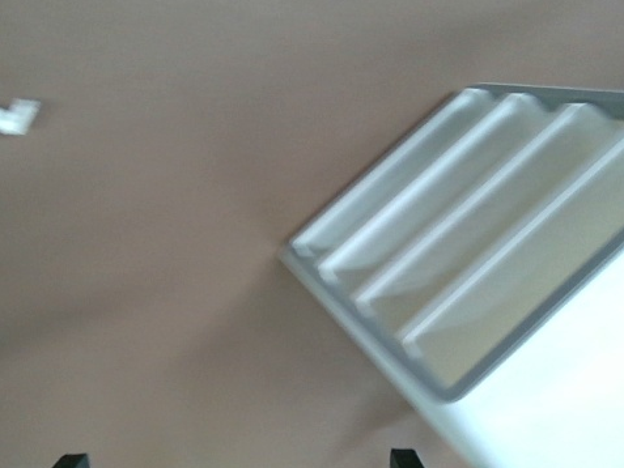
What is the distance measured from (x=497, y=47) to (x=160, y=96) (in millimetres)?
366

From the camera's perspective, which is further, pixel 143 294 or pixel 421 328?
pixel 143 294

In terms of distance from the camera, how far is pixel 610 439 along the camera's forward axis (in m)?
0.365

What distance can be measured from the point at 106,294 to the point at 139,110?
0.178 metres

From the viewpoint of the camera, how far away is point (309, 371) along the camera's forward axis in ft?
2.016

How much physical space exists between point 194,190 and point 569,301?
329mm

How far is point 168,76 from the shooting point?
0.444 meters

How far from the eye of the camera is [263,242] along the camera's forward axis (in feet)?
1.751

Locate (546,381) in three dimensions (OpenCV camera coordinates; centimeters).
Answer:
(14.7, 9.3, 32.2)

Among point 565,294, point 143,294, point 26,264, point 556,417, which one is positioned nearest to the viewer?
point 565,294

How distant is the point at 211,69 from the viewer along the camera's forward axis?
459mm

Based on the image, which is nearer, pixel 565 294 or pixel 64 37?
pixel 565 294

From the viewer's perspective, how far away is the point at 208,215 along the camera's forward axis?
49.9cm

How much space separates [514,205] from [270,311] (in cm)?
27.2

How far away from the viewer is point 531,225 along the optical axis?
1.231 feet

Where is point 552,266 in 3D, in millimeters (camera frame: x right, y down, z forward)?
(159, 22, 346)

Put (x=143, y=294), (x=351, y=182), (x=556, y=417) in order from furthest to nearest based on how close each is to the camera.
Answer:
1. (x=351, y=182)
2. (x=143, y=294)
3. (x=556, y=417)

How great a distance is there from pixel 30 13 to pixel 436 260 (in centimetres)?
37.7

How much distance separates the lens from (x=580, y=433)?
0.349 meters

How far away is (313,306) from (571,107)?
12.54 inches

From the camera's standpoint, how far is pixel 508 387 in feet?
1.027

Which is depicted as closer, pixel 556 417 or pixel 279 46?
pixel 556 417

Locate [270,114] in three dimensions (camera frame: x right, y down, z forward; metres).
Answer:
(-0.041, -0.114, 0.494)
